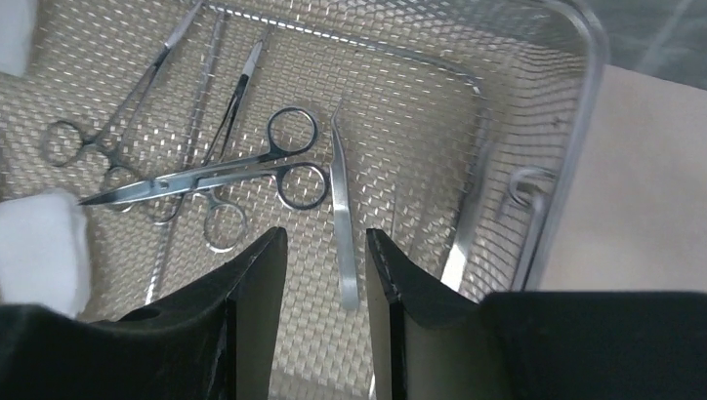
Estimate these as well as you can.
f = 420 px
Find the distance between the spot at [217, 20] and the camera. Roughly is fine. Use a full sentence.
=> Along the camera's viewing axis, the spot at [217, 20] is 23 cm out.
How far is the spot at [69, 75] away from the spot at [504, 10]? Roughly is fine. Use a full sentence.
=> distance from the spot at [69, 75] to the spot at [504, 10] is roughly 24 cm
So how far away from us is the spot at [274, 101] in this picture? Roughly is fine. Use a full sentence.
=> Looking through the camera, the spot at [274, 101] is about 23 cm away.
